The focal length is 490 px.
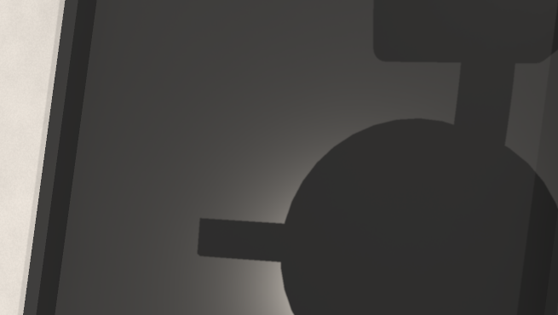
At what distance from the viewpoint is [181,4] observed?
0.200 meters

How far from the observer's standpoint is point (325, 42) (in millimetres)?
186

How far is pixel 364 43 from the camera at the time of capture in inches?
7.19

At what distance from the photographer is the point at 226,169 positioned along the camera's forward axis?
193 mm

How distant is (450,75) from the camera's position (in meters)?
0.175

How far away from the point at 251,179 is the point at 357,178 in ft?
0.132

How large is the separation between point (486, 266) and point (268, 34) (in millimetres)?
117

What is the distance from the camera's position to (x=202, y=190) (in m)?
0.194

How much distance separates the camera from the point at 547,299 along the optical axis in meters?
0.163

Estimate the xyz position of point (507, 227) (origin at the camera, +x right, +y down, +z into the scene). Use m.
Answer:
(0.080, 0.024, 0.168)

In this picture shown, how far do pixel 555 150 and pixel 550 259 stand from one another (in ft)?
0.123

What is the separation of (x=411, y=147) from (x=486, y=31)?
0.049 m

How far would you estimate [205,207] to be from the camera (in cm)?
19.4

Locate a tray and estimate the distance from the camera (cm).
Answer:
[319,166], 18.4 cm

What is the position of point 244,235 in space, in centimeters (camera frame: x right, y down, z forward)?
(-1.3, 3.0, 19.0)
